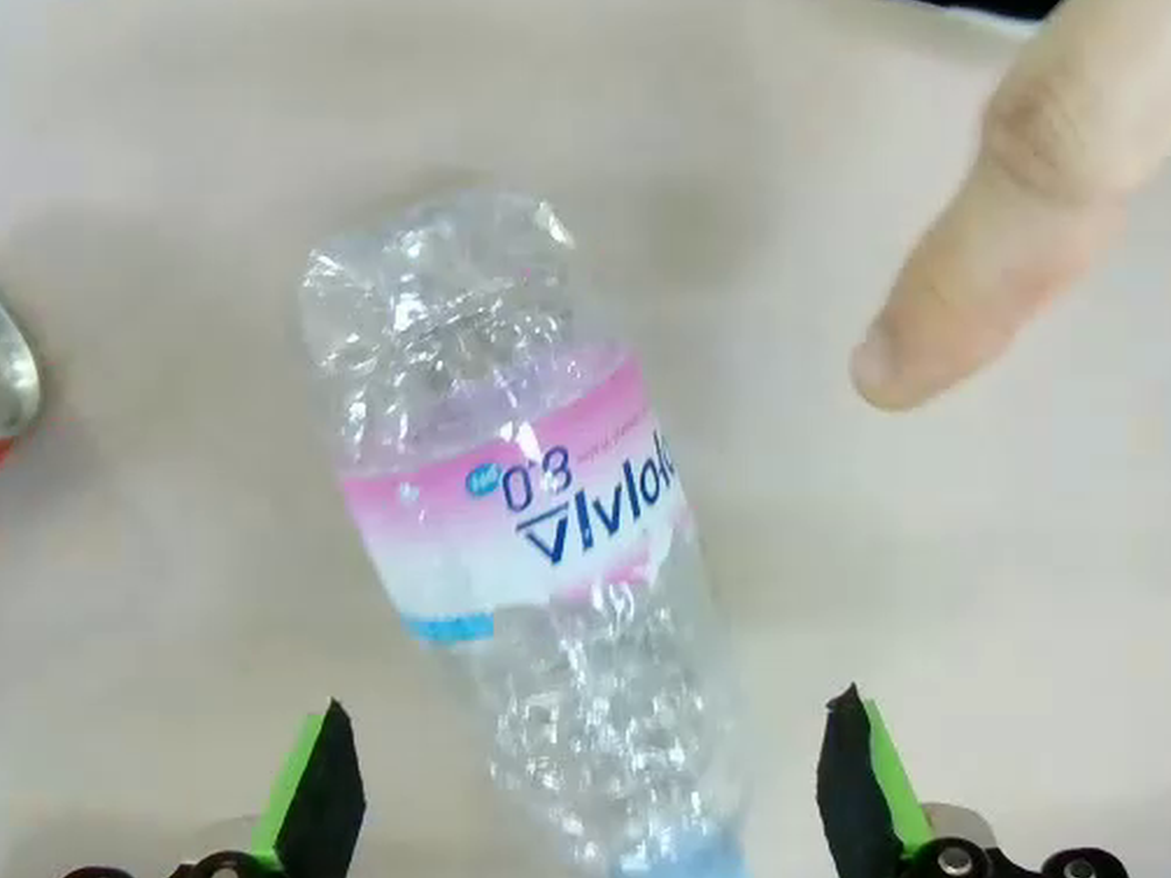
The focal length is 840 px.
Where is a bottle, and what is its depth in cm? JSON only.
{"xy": [501, 450], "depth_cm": 12.4}
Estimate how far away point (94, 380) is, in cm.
16.8
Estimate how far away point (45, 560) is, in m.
0.182
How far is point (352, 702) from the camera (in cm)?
19.7
